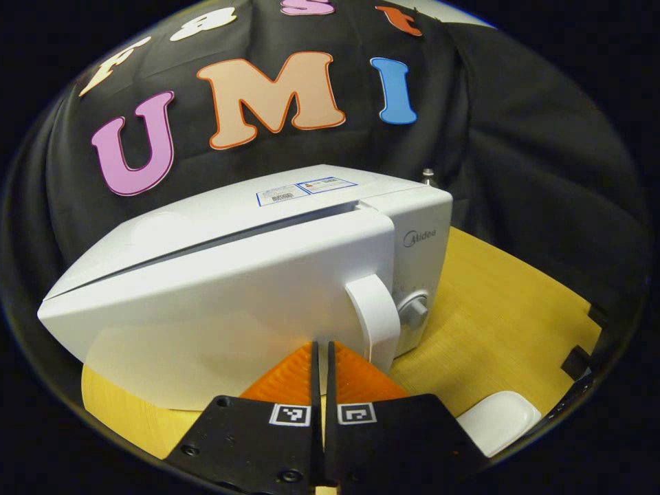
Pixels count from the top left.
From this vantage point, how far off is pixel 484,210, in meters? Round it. 0.76 meters
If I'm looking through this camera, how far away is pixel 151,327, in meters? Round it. 0.09 meters
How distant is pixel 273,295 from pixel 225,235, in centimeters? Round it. 5 centimeters
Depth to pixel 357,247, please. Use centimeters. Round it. 11 centimeters
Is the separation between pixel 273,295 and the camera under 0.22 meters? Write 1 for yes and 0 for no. 1
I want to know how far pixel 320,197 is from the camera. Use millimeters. 154 millimeters
